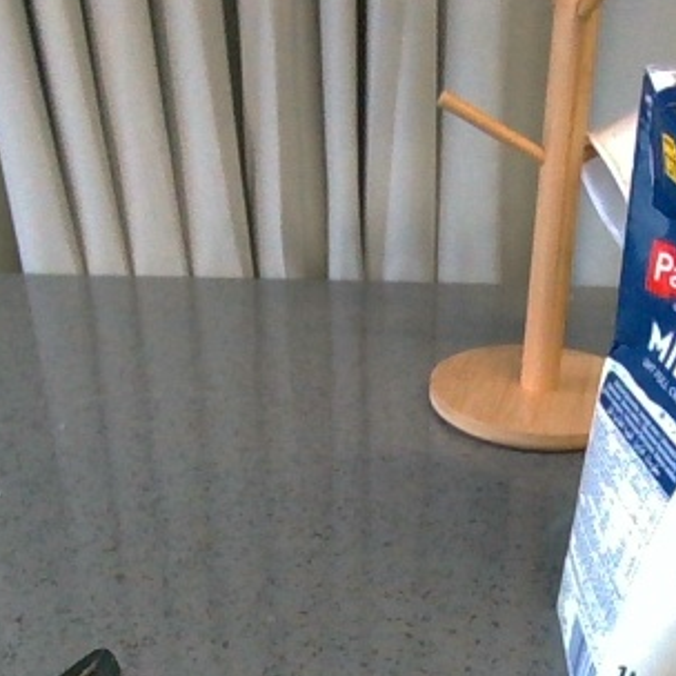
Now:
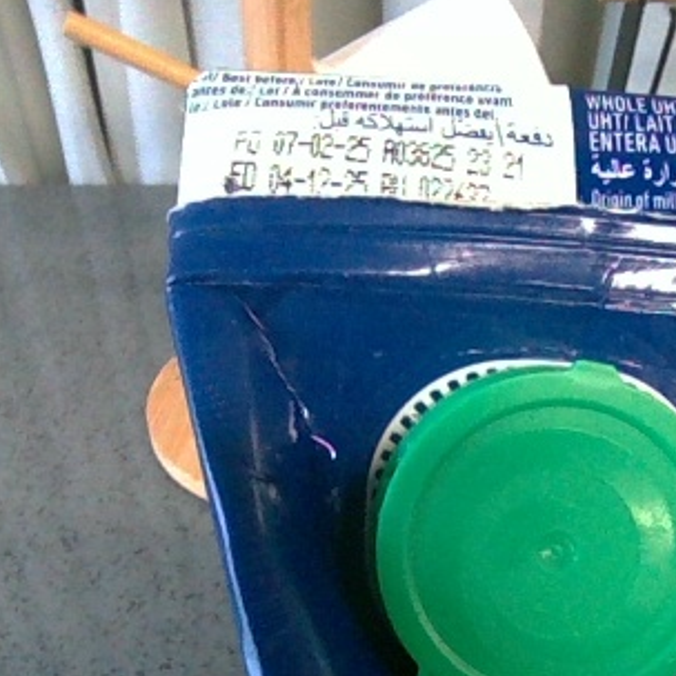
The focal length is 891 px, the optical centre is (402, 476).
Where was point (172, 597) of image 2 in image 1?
[465, 489]
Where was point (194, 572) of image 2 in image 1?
[478, 478]
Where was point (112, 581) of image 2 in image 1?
[419, 479]
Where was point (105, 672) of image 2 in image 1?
[427, 522]
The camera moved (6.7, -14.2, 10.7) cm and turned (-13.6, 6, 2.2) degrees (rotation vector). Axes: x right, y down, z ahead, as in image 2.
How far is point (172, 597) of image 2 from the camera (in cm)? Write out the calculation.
Same point in image 1: (465, 489)
Lens distortion: small
Corrected for the turn = (465, 489) rotated by (13.6, -6, -2.2) degrees = (368, 274)
Parallax in y = 274 - 597 = -323 px
Pixels from centre = 274 - 476 = -202 px
Depth = (focal length · move down - pixels from centre · move ahead) / parallax = (891 · (-14.2) - (-202) · 10.7) / (-323) = (-12652.2 - (-2161.4)) / (-323) = -10490.8 / (-323) = 32.5 cm
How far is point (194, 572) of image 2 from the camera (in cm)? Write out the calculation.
Same point in image 1: (478, 478)
Lens distortion: small
Corrected for the turn = (478, 478) rotated by (13.6, -6, -2.2) degrees = (381, 262)
Parallax in y = 262 - 572 = -310 px
Pixels from centre = 262 - 476 = -214 px
Depth = (focal length · move down - pixels from centre · move ahead) / parallax = (891 · (-14.2) - (-214) · 10.7) / (-310) = (-12652.2 - (-2289.8)) / (-310) = -10362.4 / (-310) = 33.4 cm
